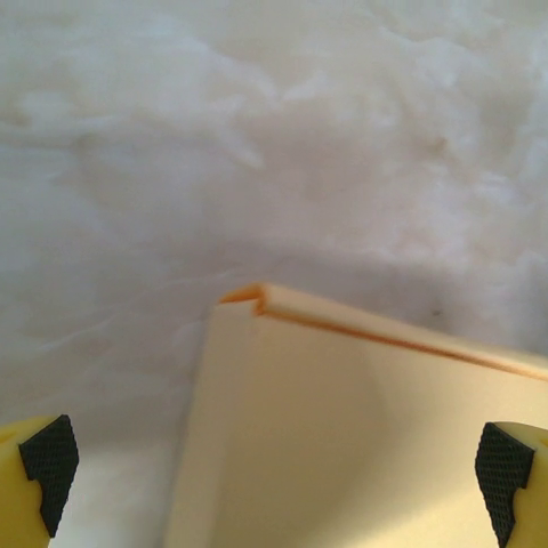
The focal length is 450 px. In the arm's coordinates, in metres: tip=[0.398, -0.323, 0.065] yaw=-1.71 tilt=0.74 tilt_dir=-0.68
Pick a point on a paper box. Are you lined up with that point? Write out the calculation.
Paper box: pixel (361, 445)
Going straight down, the gripper lands at: (269, 438)
Offset right in the picture ≈ 0.024 m
Offset up in the picture ≈ -0.004 m
Picture right, in the arm's axes = (cos(yaw), sin(yaw)) = (cos(-1.71), sin(-1.71)) = (-0.139, -0.990)
Picture up, in the arm's axes = (-sin(yaw), cos(yaw)) = (0.990, -0.139)
Move = offset right · picture right + offset up · picture up = 0.024 · (-0.139, -0.990) + (-0.004) · (0.990, -0.139) = (-0.007, -0.023) m
Goal = tip + move = (0.398, -0.323) + (-0.007, -0.023) = (0.391, -0.346) m
Length of the move = √((-0.007)² + (-0.023)²) = 0.024 m
Lined up (within 0.02 m)? 0.024 ≥ 0.02, so no
